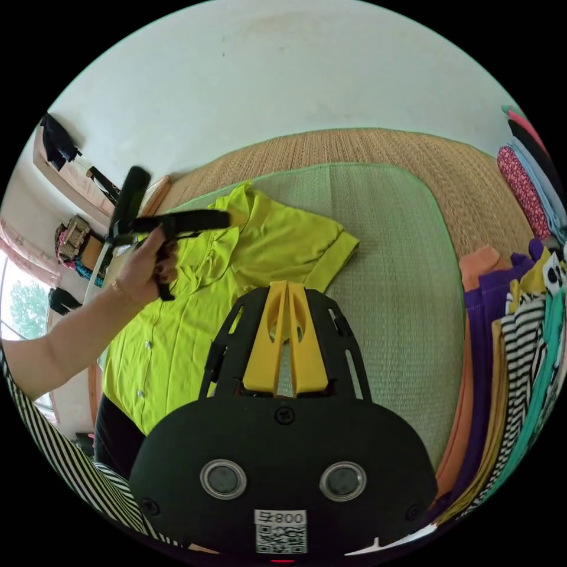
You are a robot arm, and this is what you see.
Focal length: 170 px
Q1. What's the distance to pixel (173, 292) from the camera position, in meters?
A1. 0.37 m

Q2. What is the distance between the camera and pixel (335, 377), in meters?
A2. 0.06 m

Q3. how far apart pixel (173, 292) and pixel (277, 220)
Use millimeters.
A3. 317 mm

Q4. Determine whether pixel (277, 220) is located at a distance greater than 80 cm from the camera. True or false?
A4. False

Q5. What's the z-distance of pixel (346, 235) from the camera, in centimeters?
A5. 27 cm

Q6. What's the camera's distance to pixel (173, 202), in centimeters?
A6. 60 cm

